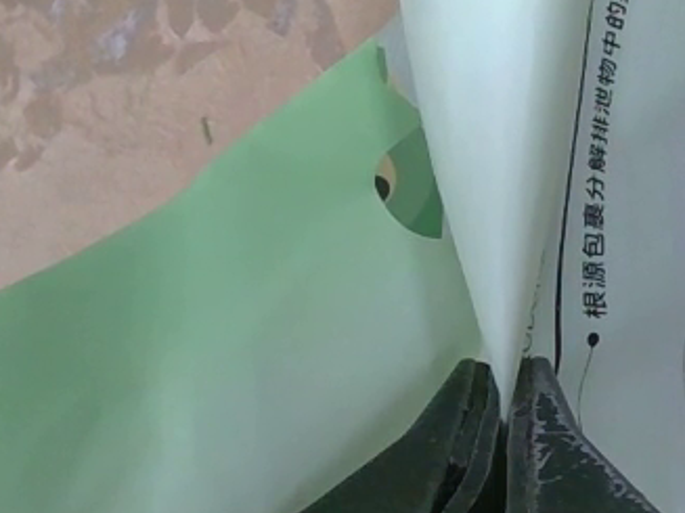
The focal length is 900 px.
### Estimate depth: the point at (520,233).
approx. 13.0 cm

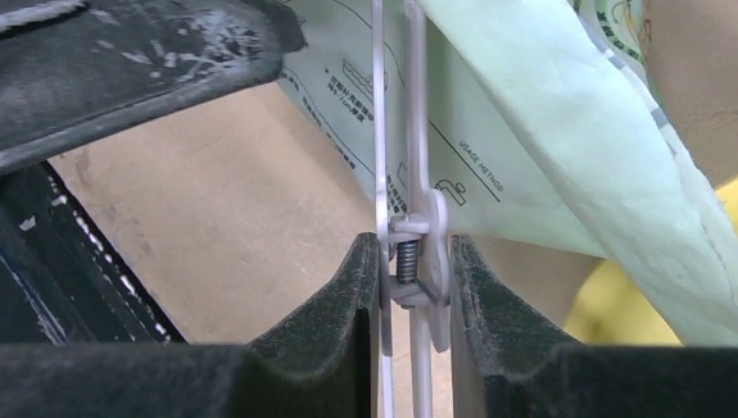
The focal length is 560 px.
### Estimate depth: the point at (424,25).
approx. 16.4 cm

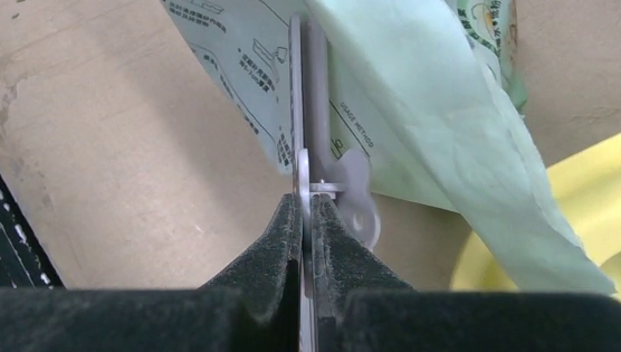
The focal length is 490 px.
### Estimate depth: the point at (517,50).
approx. 28.7 cm

